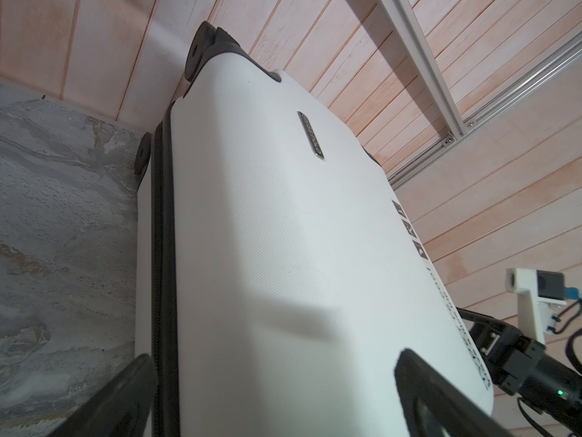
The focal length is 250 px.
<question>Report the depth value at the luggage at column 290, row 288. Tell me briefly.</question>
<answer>Roughly 13.1 cm.</answer>
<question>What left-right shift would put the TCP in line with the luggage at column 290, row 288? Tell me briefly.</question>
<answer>Around 1.0 cm to the right.</answer>
